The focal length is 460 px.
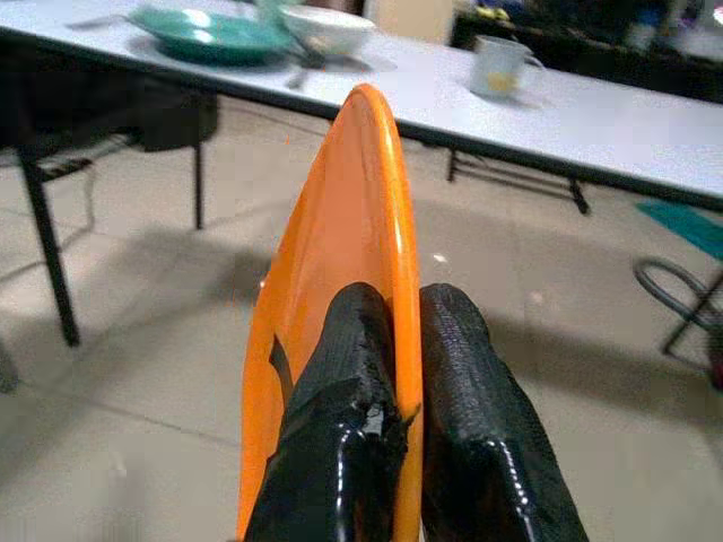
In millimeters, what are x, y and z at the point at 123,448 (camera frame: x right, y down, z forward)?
(-431, 331, 834)

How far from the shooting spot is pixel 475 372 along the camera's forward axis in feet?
0.21

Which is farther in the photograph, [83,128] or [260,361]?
[83,128]

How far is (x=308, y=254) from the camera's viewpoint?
0.575 ft

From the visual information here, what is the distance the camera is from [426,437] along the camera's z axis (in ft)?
0.21

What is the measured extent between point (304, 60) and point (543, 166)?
395 millimetres

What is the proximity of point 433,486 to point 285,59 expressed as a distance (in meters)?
0.72

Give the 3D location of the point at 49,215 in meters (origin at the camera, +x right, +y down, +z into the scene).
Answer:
(-0.576, -0.096, 0.848)

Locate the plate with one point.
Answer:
(339, 271)

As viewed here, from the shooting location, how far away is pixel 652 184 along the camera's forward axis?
51.9cm

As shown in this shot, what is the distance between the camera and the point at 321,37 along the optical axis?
67.1 cm

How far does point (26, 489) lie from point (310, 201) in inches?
35.84

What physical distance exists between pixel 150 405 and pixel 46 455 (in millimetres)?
179

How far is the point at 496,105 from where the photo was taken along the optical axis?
682 millimetres

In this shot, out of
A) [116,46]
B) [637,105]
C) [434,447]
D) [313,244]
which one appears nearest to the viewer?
[434,447]

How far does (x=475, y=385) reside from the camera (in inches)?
2.48

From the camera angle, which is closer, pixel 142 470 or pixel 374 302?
pixel 374 302

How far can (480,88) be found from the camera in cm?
73.5
